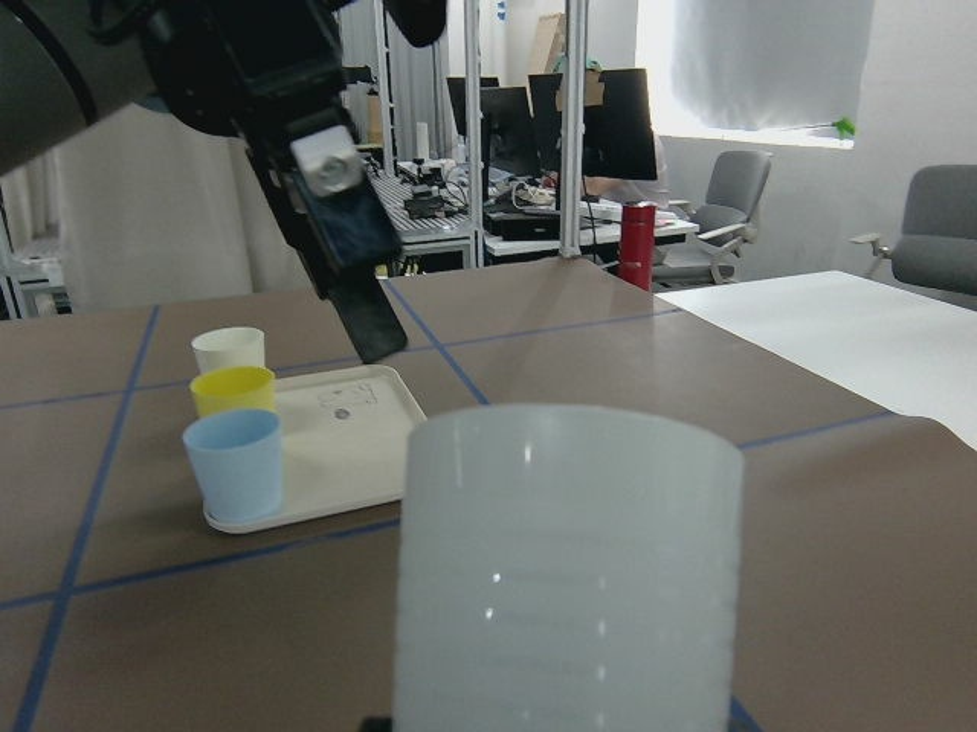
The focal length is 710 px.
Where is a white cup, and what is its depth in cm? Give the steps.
Pixel: (225, 346)
Edge pixels: (194, 352), (263, 344)
Span in the image = √((263 − 194)² + (352 − 344)²) = 69 px
Real span ≈ 7.3 cm
Depth = focal length × real span / span in the image = 710 × 7.3 / 69 = 75.1 cm
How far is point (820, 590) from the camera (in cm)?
50.4
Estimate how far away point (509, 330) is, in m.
1.051
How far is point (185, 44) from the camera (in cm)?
28.3
